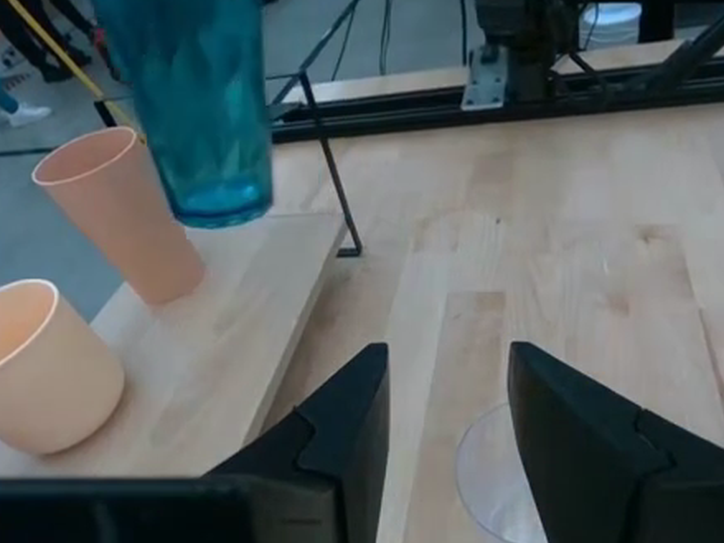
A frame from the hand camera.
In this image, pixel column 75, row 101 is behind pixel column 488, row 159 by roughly three hundred forty-eight centimetres.
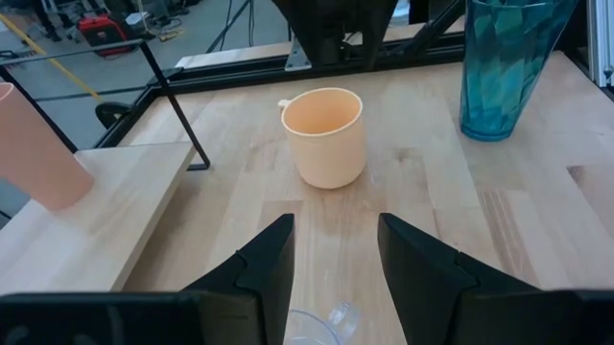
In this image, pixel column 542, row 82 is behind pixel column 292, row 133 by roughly twelve centimetres.
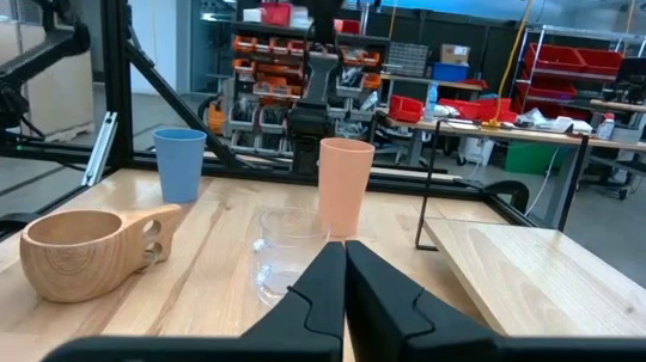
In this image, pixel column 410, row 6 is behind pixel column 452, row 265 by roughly four hundred four centimetres.
